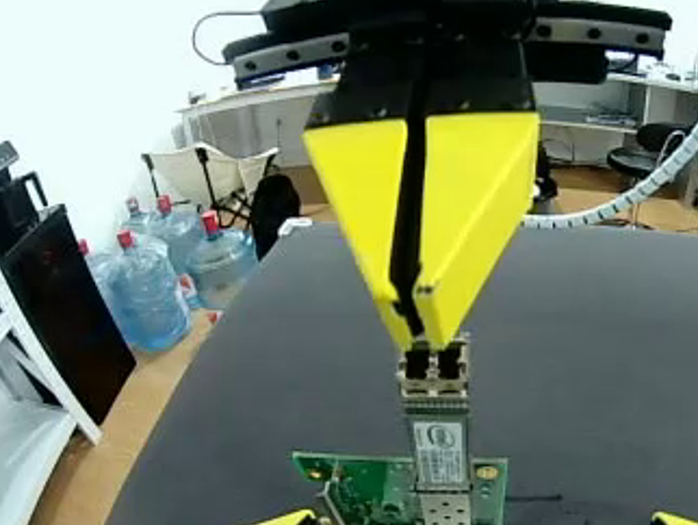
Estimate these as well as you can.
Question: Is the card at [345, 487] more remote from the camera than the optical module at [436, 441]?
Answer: Yes

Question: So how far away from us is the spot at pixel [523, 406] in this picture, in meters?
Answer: 0.302 m

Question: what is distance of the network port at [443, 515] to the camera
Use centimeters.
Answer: 12.4 cm

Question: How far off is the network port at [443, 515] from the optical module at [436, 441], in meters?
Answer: 0.037 m

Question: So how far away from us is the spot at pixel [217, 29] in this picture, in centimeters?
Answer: 261.5 cm

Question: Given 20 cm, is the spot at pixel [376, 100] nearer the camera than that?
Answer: Yes

